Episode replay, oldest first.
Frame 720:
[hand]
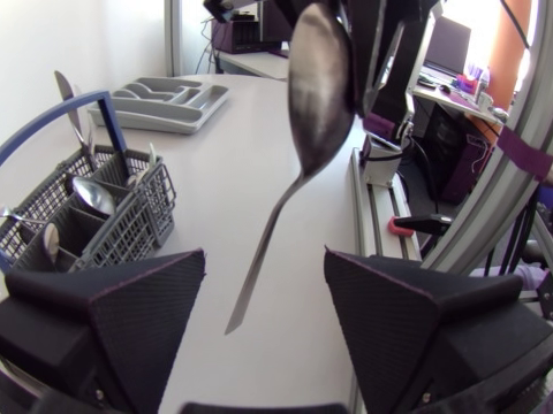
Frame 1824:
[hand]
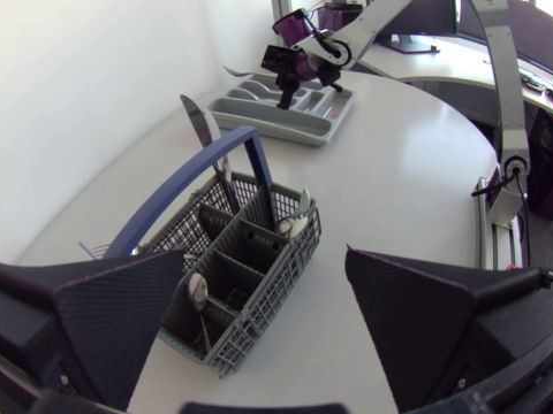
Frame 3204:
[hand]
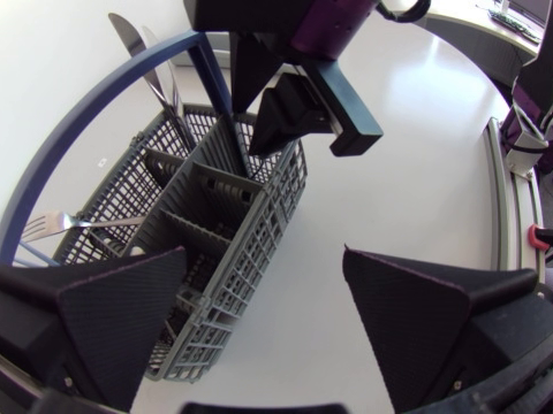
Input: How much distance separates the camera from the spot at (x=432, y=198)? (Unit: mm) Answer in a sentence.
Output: I'd say 296 millimeters.
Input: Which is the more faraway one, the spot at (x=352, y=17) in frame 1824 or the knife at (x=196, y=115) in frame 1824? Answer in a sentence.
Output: The spot at (x=352, y=17) in frame 1824 is the farther one.
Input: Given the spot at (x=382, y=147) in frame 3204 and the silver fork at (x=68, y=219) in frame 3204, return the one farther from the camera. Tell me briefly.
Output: the spot at (x=382, y=147) in frame 3204
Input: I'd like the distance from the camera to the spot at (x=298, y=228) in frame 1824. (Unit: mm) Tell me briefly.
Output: 273 millimeters, roughly.
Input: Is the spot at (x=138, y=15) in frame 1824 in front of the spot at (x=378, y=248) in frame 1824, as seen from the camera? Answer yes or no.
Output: No.
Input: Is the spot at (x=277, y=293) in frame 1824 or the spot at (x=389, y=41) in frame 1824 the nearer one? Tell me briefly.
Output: Closer: the spot at (x=277, y=293) in frame 1824
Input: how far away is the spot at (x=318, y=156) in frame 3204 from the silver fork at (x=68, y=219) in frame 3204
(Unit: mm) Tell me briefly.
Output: Best guess: 304 millimeters.
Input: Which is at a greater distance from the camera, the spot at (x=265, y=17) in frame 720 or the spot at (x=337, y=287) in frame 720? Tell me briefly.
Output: Farther: the spot at (x=265, y=17) in frame 720
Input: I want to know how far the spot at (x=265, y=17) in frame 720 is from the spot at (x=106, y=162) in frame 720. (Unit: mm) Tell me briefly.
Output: About 1158 millimeters, straight-line.
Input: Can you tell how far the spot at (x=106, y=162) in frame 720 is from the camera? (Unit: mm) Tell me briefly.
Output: Estimated at 273 millimeters.
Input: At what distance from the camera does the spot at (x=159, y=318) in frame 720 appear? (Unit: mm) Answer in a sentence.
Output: The spot at (x=159, y=318) in frame 720 sits about 64 millimeters away.
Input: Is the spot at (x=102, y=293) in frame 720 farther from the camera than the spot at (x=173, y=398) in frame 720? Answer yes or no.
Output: No.
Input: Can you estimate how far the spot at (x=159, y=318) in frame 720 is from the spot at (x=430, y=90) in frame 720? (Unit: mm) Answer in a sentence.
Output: The distance is about 1685 millimeters.
